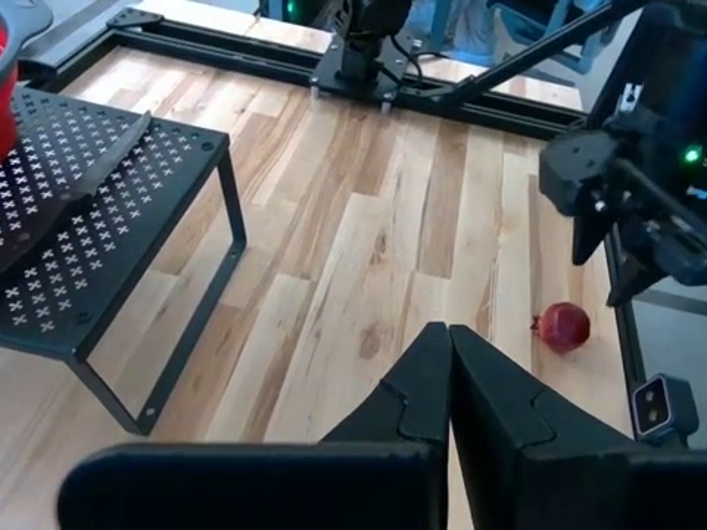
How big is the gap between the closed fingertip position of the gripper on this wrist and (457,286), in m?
0.404

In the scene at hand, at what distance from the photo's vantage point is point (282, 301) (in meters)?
0.475

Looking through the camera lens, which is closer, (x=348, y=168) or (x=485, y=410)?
(x=485, y=410)

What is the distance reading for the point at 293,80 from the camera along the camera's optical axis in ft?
2.373

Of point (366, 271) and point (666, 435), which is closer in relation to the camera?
point (666, 435)

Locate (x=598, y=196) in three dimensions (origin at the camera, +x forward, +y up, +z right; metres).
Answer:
(0.307, 0.046, 0.166)

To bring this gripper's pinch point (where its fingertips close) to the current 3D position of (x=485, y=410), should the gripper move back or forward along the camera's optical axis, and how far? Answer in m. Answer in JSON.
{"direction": "back", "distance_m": 0.041}

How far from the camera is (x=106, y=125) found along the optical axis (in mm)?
407

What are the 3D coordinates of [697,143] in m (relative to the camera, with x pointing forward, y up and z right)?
(0.290, 0.080, 0.225)

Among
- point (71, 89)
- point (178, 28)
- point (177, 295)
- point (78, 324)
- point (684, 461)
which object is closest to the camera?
point (684, 461)

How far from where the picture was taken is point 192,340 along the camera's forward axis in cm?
44.0

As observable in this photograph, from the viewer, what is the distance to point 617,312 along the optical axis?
49.4 cm

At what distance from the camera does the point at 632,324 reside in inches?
19.09

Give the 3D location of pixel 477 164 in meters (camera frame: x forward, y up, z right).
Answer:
(0.642, 0.138, 0.171)

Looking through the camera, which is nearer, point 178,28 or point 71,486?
point 71,486

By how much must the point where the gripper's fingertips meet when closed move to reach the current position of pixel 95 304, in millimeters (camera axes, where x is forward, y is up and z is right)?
(191, -3, -174)

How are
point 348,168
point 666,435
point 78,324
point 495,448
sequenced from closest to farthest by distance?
point 495,448 → point 78,324 → point 666,435 → point 348,168

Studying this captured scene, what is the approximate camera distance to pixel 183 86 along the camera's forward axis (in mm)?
696

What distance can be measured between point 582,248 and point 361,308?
215mm

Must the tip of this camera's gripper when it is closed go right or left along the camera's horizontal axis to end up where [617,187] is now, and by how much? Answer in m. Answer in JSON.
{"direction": "right", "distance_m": 0.156}

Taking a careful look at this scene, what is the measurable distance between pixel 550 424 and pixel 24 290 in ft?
1.071

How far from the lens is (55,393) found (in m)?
0.401

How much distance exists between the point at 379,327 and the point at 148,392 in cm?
20.6

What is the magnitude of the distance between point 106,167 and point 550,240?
46.1 cm

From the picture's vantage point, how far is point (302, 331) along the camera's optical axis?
0.455 meters

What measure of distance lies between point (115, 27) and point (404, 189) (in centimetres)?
51.3

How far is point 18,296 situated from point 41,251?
1.31 inches
